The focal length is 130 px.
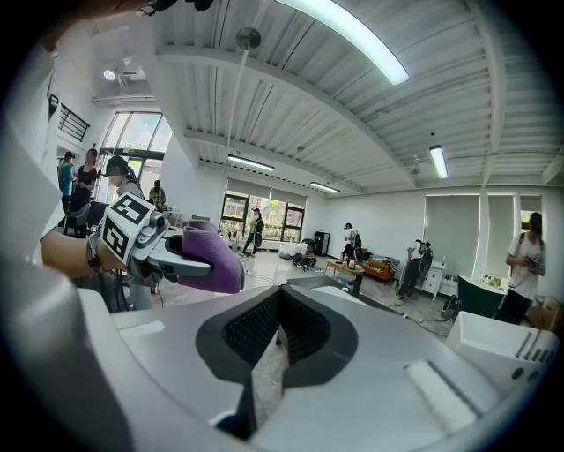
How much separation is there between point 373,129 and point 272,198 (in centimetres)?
394.7

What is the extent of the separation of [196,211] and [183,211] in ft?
1.47

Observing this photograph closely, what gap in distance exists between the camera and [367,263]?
3419 mm

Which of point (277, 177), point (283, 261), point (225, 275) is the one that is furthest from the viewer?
point (277, 177)

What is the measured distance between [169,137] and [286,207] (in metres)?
5.16

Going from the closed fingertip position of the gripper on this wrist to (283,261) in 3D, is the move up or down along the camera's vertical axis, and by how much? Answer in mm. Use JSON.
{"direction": "down", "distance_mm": 1265}

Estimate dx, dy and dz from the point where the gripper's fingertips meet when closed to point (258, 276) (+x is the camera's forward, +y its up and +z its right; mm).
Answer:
(2632, -1178, -508)

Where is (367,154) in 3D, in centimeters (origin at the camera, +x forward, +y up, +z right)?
(236.2, 137.1, 178.3)

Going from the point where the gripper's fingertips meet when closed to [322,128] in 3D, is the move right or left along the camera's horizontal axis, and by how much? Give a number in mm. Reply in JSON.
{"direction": "right", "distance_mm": 696}

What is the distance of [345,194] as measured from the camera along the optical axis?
491.8 cm

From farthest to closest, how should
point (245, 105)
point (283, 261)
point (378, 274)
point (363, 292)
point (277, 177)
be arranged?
point (277, 177) → point (283, 261) → point (378, 274) → point (363, 292) → point (245, 105)

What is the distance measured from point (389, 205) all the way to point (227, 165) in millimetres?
5554

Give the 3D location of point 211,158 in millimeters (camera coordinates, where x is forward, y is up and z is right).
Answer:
(3820, 2012, -2327)

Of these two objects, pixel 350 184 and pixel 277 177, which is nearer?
pixel 350 184

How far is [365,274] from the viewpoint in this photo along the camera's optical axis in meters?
3.51

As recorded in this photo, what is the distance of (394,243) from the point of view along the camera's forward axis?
330.2 centimetres

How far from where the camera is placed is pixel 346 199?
16.490 ft

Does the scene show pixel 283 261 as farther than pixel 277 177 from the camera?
No

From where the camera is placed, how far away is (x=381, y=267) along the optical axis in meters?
3.04

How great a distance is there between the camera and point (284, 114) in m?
1.77

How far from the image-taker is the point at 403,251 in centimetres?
302.9

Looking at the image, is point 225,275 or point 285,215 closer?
point 225,275

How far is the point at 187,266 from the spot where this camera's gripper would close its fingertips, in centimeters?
14.7

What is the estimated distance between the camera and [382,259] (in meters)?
3.25

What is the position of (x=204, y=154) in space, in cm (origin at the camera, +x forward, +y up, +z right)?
(356.9, 203.1, -241.5)

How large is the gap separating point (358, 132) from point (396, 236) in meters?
3.37

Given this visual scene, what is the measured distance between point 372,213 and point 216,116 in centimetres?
506.9
